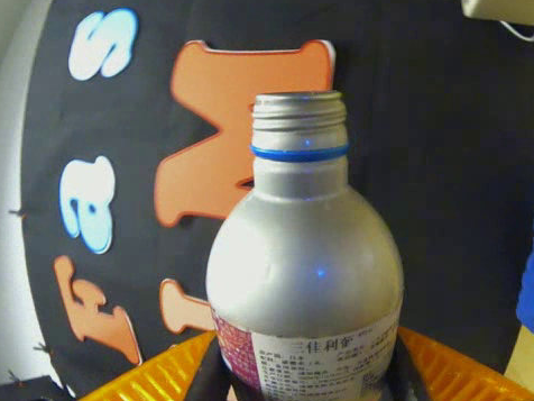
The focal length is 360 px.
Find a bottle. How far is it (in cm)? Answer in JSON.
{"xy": [303, 267], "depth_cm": 8.6}
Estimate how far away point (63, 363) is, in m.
0.752
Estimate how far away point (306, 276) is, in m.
0.085
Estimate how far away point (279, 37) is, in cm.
56.0
